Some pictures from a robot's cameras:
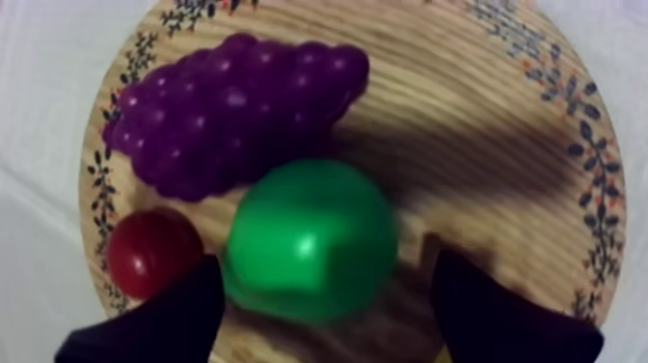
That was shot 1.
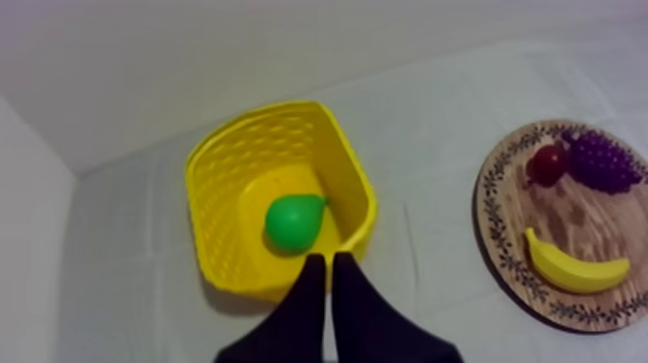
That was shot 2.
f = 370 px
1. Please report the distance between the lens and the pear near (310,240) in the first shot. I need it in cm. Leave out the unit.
12.5
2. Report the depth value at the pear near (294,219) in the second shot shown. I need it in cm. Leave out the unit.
44.1
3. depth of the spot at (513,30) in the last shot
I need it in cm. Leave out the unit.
63.4
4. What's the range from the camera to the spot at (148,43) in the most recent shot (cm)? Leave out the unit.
50.1
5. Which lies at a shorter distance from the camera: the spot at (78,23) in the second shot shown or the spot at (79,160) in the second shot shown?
spot at (78,23) in the second shot shown
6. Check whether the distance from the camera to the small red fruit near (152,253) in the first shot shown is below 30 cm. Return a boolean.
True
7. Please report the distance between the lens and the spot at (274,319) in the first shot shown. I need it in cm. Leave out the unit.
20.5
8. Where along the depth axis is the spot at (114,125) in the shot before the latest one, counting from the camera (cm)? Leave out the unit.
20.3
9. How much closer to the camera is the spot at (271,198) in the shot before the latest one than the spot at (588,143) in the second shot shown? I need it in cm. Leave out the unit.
29.0
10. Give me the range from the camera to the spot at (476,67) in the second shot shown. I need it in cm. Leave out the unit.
61.7
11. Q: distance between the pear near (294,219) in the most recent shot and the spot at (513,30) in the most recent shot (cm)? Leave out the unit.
57.8
